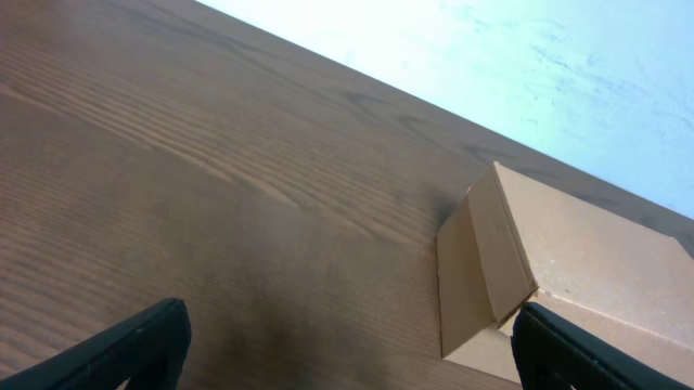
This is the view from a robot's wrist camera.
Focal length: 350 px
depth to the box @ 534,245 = 223 mm.
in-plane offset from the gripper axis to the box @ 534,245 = Right 118 mm, down 54 mm.
